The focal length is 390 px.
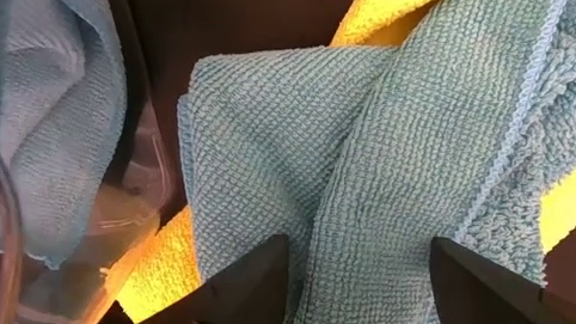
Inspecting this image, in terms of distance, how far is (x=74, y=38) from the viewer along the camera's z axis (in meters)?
0.13

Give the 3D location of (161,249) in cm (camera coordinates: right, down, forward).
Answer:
(-4.9, 3.4, 15.4)

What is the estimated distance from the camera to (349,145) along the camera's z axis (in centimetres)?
10.3

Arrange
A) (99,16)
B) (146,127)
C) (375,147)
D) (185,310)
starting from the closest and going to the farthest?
(185,310) → (375,147) → (99,16) → (146,127)

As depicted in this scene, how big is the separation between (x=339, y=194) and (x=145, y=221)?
96 mm

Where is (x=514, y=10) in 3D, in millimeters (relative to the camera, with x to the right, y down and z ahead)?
(59, -40, 97)

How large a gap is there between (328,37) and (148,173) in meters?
0.09

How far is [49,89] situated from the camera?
13.3 centimetres

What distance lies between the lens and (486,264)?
7.9cm

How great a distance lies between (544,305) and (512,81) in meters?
0.06

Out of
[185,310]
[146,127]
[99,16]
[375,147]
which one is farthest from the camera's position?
[146,127]

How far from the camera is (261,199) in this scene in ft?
0.35

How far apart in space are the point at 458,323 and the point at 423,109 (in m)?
0.05

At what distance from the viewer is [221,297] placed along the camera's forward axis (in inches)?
2.65

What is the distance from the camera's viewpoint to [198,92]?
0.11m

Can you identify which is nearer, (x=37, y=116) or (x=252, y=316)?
(x=252, y=316)

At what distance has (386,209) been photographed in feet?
0.33

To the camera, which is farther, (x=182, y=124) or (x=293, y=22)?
(x=293, y=22)

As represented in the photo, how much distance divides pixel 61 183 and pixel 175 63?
0.198ft

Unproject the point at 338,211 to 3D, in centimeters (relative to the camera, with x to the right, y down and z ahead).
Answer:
(1.4, 1.3, 10.1)

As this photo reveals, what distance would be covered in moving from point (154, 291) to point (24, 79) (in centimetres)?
8.3

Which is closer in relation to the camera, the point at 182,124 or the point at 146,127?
the point at 182,124

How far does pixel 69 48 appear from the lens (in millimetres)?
127
